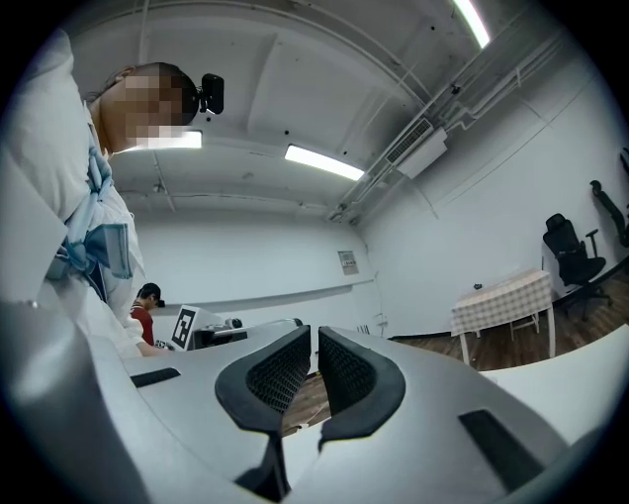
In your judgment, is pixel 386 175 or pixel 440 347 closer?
pixel 440 347

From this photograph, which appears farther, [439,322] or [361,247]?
[361,247]

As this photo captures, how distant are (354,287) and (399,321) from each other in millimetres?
1187

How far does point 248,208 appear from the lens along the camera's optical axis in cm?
249.4

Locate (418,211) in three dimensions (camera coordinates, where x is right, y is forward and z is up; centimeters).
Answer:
(193.0, 238.7, 75.9)

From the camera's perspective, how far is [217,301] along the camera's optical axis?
5.864ft

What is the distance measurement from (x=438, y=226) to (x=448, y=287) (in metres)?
1.038

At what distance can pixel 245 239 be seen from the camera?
7.647 feet

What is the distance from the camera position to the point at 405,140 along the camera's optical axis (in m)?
1.658

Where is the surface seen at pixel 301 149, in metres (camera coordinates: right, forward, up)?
(-0.150, 1.501, 1.173)

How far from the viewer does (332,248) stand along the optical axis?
10.179ft

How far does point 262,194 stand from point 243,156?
0.669 m

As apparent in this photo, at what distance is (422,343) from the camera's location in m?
1.992

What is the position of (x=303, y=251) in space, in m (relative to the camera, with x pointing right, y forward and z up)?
(-0.211, 2.739, 0.017)

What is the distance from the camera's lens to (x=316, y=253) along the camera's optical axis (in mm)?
2850

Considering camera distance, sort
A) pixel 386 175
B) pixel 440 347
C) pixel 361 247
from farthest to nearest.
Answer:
pixel 361 247 → pixel 386 175 → pixel 440 347

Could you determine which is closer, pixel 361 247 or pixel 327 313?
pixel 327 313

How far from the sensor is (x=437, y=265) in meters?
2.103

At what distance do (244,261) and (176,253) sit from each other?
3.498ft

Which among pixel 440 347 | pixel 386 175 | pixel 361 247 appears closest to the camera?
pixel 440 347

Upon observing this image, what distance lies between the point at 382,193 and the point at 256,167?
99.88 inches

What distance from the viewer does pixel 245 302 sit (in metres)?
2.023

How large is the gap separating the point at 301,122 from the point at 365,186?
168.6cm
